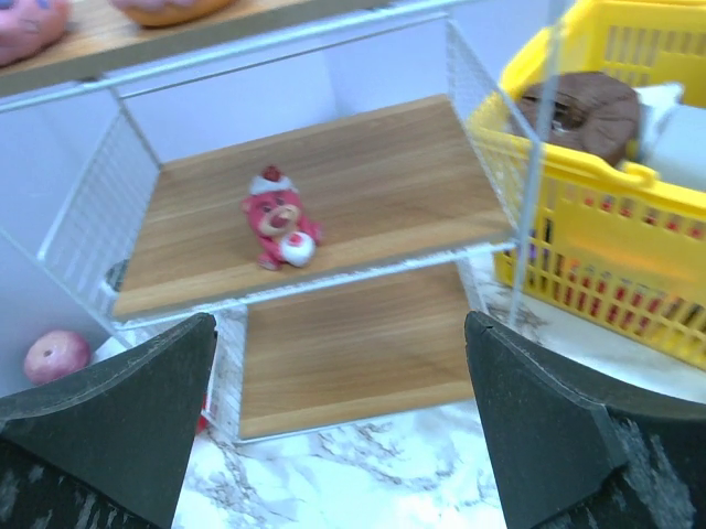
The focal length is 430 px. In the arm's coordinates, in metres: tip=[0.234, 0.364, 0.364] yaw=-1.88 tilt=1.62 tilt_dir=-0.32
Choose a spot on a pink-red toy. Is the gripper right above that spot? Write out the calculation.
Pink-red toy: at (288, 236)
Going straight down, the gripper lands at: (380, 432)
Gap right in the image ≈ -0.051 m
Gap up in the image ≈ 0.122 m
Image right, in the arm's axes = (cos(yaw), sin(yaw)) = (cos(-1.88), sin(-1.88)) = (-0.304, -0.953)
Image up, in the arm's axes = (-sin(yaw), cos(yaw)) = (0.953, -0.304)
Move = gap right * image right + gap up * image up = -0.051 * (-0.304, -0.953) + 0.122 * (0.953, -0.304) = (0.132, 0.012) m
Target = tip + move = (0.234, 0.364) + (0.132, 0.012) = (0.366, 0.376) m
Length of the move = sqrt(0.132^2 + 0.012^2) = 0.133 m
Lined up (within 0.02 m)? 0.133 >= 0.02, so no
